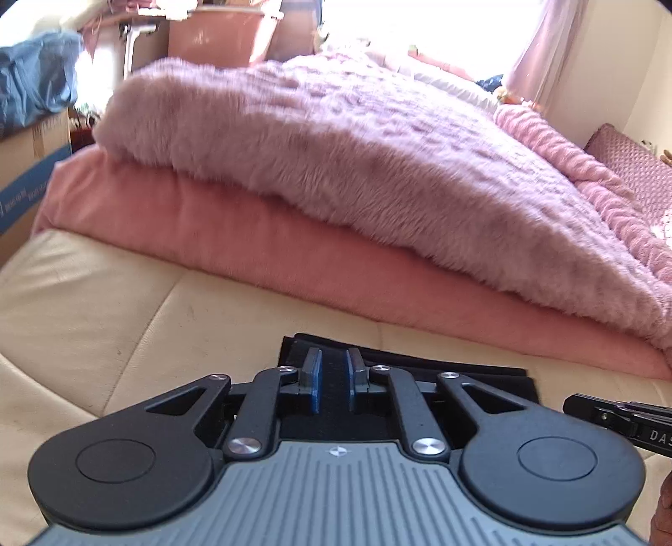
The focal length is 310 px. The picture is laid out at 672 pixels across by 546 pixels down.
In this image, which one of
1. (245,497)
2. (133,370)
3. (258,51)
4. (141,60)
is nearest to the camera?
(245,497)

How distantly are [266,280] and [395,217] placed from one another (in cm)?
14.5

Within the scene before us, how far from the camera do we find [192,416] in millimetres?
68

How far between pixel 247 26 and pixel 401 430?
1.747 meters

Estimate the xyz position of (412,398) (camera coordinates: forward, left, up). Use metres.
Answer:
(0.083, -0.022, -0.033)

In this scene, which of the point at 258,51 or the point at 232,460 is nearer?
the point at 232,460

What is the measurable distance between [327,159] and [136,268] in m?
0.213

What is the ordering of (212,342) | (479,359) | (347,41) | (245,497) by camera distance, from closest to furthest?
(245,497), (212,342), (479,359), (347,41)

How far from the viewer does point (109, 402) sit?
0.163m

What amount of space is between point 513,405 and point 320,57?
5.780ft

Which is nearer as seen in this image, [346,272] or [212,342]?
[212,342]

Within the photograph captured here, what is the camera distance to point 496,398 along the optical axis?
0.080 meters

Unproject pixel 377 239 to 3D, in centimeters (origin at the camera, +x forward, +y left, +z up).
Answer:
(32.5, -4.3, 4.4)

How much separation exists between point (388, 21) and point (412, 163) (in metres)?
2.174

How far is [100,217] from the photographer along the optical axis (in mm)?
275

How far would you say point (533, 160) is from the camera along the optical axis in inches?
38.11

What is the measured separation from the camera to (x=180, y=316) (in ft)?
0.757

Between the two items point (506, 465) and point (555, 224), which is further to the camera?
point (555, 224)

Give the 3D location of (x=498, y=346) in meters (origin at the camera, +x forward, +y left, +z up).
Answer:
(0.302, -0.175, -0.071)

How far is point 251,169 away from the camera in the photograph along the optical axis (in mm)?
299

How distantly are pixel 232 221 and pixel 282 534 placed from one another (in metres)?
0.299

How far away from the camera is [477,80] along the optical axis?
185.3cm

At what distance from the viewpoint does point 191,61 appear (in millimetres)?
1245
